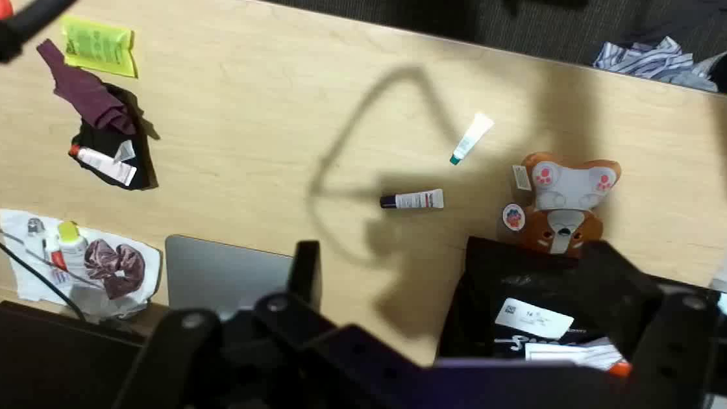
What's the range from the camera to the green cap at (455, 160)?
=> 0.604 metres
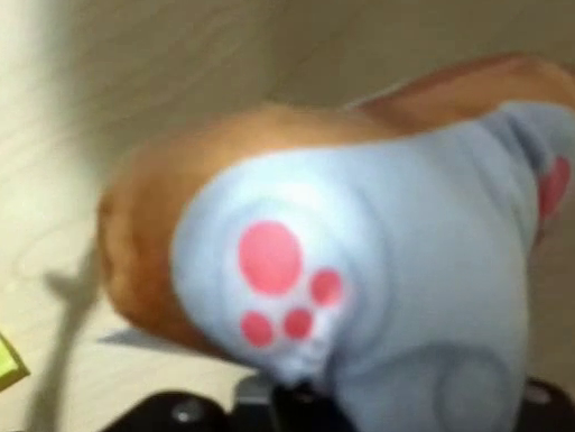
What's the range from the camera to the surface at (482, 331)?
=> 0.116 metres
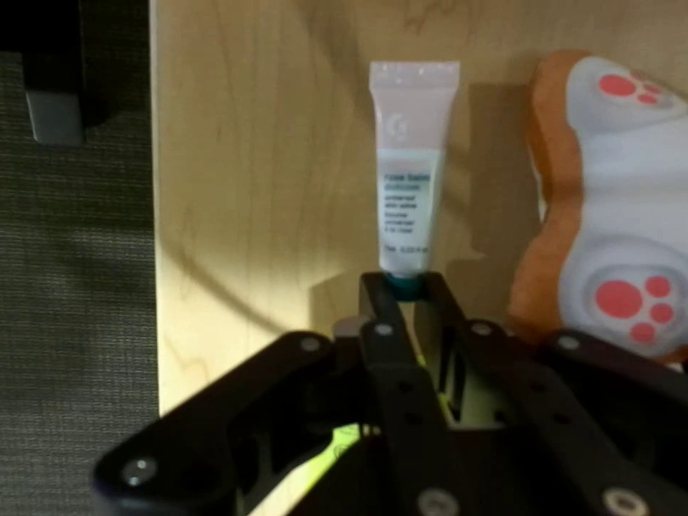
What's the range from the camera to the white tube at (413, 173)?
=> 0.143 metres
